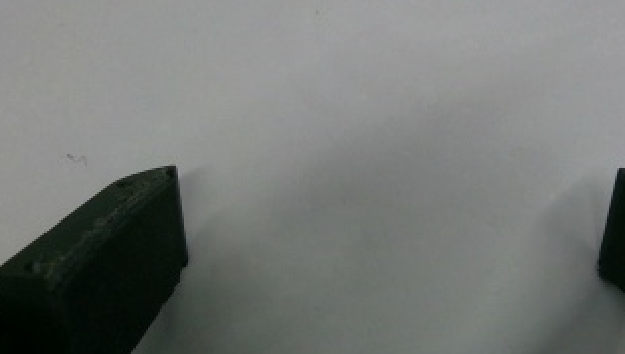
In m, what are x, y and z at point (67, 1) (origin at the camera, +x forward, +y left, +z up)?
(0.144, 0.077, 0.056)

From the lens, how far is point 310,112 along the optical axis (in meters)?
0.119

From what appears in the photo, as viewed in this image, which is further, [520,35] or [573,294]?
[520,35]

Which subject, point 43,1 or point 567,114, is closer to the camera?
point 567,114

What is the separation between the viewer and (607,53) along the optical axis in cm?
11.5

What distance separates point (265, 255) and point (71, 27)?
96 millimetres

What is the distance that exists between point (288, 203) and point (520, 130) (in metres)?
0.063

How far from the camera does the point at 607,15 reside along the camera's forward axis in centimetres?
12.0

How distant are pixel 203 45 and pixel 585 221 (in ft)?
0.374

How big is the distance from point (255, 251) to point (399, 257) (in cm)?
3.4

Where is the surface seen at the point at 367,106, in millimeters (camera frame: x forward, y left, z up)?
(117, -15, 19)

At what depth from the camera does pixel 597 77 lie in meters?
0.113

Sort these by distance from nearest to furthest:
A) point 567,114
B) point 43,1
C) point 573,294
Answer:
point 573,294 < point 567,114 < point 43,1

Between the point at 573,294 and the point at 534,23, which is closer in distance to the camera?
the point at 573,294

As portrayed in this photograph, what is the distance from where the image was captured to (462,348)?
0.303 feet

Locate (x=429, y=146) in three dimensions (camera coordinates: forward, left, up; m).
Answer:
(0.111, -0.030, 0.008)

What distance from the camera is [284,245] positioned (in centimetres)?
10.6

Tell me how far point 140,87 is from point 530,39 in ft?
0.369

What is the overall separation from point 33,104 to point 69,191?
1.53 inches

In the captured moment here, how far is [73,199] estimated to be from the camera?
0.343 ft

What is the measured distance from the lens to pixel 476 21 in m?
0.124

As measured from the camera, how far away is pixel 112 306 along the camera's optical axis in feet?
0.227

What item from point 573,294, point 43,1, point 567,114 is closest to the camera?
point 573,294
